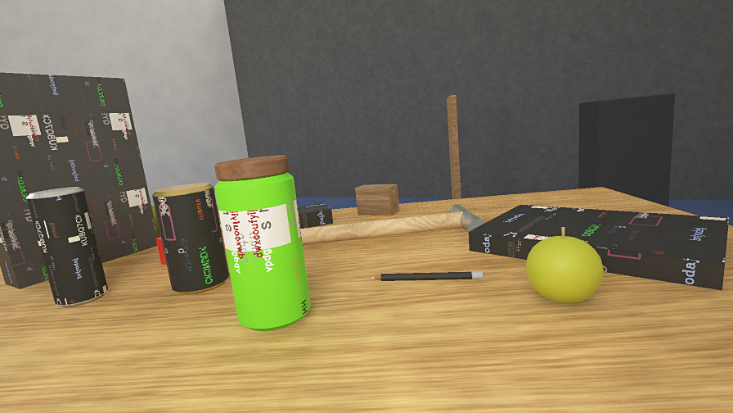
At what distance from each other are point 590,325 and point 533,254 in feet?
0.23

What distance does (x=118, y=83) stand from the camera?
63.5 centimetres

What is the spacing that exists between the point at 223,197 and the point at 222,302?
0.495 feet

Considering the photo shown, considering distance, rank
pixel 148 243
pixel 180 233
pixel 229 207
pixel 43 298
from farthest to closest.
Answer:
pixel 148 243
pixel 43 298
pixel 180 233
pixel 229 207

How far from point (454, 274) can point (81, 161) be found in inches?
22.49

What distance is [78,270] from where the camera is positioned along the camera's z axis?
0.45m

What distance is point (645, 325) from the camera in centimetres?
30.3

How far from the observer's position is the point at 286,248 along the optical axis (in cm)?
34.2

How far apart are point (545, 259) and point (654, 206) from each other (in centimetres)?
43.3

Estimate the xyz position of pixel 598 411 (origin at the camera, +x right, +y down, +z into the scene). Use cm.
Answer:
(13.2, 11.6, 22.3)

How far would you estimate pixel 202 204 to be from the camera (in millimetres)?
445

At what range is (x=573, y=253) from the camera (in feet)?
1.07

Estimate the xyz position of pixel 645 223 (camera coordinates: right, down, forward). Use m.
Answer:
(0.333, 0.020, 0.467)

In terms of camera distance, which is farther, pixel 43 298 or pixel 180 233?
pixel 43 298

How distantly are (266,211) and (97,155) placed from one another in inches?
17.63

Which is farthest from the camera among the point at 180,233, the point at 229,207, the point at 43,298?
the point at 43,298

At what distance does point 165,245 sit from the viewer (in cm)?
44.6

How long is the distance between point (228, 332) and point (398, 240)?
11.56 inches

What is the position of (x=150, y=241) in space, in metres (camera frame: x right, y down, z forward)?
(-0.377, 0.061, 0.686)

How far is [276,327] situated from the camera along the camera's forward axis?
0.35 metres

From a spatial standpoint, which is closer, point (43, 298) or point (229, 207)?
point (229, 207)

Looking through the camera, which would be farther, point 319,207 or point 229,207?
point 319,207

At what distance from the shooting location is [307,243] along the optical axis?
23.83 inches
